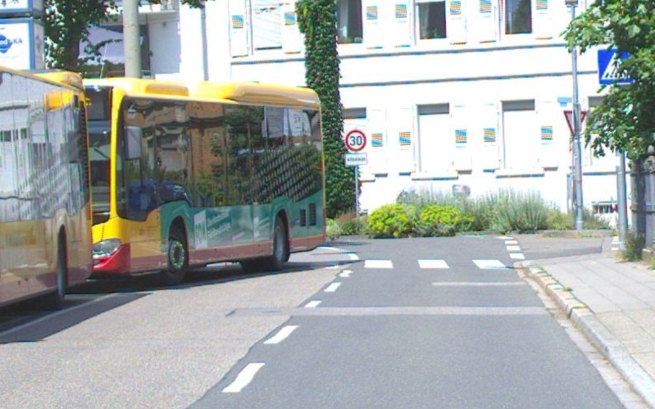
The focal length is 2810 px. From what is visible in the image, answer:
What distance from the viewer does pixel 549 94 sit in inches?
3052

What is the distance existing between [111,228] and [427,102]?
4269 cm

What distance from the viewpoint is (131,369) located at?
901 inches

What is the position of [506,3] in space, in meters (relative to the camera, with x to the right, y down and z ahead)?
(4.96, -5.54, 78.02)

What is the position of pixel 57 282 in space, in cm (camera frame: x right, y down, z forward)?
(-305, 87, 3200)

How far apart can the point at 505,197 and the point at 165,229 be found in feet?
110

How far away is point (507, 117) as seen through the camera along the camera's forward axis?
78.0 meters

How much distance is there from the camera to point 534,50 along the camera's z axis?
77626 millimetres

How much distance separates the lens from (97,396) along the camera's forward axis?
20.2 m

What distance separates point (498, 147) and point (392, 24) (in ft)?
15.6

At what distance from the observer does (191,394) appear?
20.0 m

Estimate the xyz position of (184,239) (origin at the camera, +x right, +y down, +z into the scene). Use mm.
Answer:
(-2076, 507, 40886)

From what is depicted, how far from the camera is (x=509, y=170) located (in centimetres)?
7800

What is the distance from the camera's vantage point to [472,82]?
3090 inches

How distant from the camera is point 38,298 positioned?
30245 mm
